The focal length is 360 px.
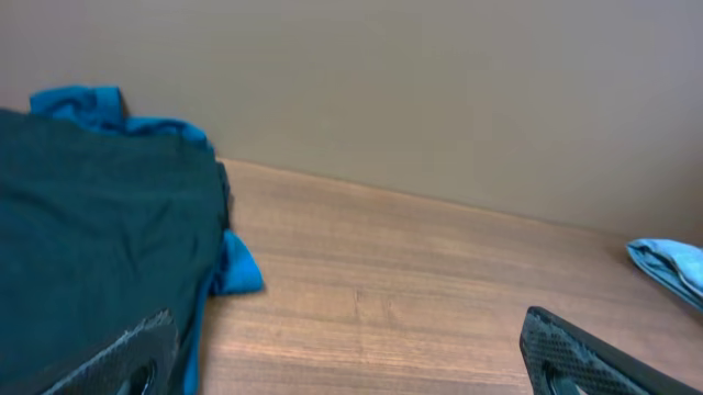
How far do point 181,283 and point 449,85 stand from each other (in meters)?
0.479

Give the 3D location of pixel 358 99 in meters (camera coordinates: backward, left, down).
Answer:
(-0.574, -0.010, -0.160)

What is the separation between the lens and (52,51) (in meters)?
0.515

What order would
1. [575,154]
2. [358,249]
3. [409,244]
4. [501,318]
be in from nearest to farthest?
[501,318] → [358,249] → [409,244] → [575,154]

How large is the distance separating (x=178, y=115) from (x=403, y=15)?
1.257 ft

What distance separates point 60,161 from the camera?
1.279ft

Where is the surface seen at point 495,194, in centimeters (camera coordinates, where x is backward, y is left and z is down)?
(-68.1, -27.5, -0.7)

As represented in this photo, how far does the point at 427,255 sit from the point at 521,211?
0.316 m

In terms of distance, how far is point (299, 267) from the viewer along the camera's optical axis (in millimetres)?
403

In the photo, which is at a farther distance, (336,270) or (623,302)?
(623,302)

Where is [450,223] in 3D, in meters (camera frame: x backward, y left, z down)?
(-0.603, -0.167, 0.042)

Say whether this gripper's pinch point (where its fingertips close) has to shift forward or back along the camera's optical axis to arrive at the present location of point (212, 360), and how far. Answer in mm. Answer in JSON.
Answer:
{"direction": "forward", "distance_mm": 182}

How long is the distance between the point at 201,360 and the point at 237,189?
0.294m

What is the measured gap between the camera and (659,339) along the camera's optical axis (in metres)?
0.453

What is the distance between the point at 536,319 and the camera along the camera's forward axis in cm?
8.9

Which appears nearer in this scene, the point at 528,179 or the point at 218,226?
the point at 218,226

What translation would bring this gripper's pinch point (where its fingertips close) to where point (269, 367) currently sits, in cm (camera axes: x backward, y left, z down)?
(-18.9, 6.5, 10.2)

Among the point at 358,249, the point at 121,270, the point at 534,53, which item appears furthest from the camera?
the point at 534,53

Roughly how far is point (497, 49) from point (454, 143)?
15.9cm

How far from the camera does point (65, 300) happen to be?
0.844 feet

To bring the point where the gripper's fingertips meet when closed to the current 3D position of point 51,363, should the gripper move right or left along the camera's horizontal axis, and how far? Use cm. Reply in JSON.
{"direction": "left", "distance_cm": 18.7}

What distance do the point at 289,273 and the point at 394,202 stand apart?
0.280 m

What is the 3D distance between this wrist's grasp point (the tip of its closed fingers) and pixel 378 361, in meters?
0.249

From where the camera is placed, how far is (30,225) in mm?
302

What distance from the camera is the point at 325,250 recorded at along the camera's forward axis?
17.47 inches

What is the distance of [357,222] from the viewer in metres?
0.528

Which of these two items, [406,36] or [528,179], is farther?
[528,179]
